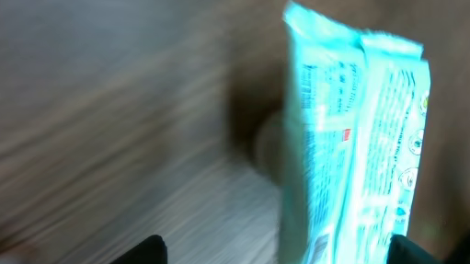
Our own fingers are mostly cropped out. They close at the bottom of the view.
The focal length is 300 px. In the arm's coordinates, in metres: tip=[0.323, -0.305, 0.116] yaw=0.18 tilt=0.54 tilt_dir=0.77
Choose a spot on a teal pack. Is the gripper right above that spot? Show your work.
Teal pack: pixel (358, 86)
Spot straight below the gripper: (190, 166)
Offset right in the picture ≈ 0.048 m
Offset up in the picture ≈ 0.053 m
Picture right, in the arm's axes = (cos(yaw), sin(yaw)) = (cos(0.18), sin(0.18)) = (0.984, 0.179)
Picture up, in the arm's axes = (-sin(yaw), cos(yaw)) = (-0.179, 0.984)
Move = offset right × picture right + offset up × picture up = 0.048 × (0.984, 0.179) + 0.053 × (-0.179, 0.984) = (0.038, 0.061) m
Goal = tip + move = (0.323, -0.305) + (0.038, 0.061) = (0.361, -0.244) m
Distance to move = √(0.038² + 0.061²) = 0.072 m
Lined up (within 0.02 m)? 0.072 ≥ 0.02, so no
